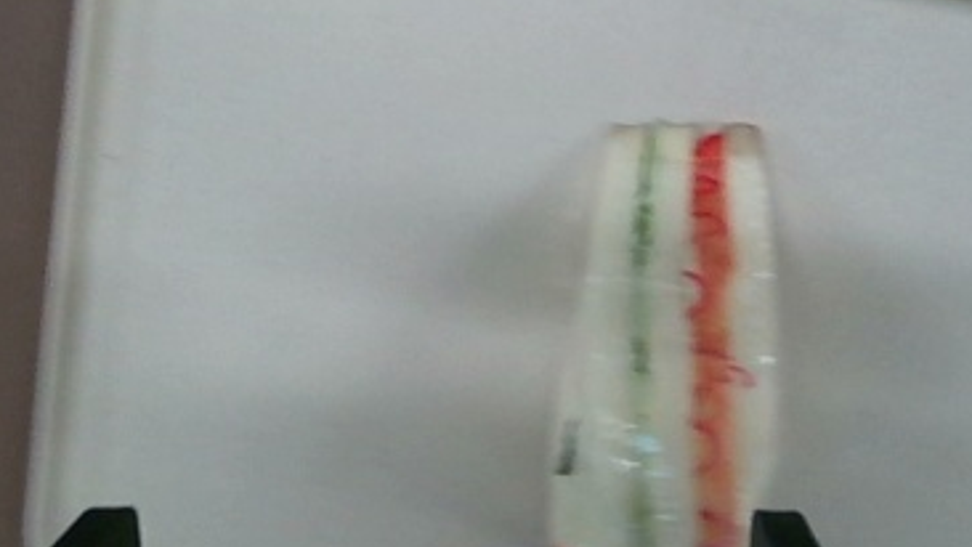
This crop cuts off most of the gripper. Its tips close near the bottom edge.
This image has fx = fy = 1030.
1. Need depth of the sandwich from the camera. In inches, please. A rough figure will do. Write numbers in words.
twelve inches
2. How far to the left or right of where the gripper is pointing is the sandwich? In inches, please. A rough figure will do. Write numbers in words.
right: two inches
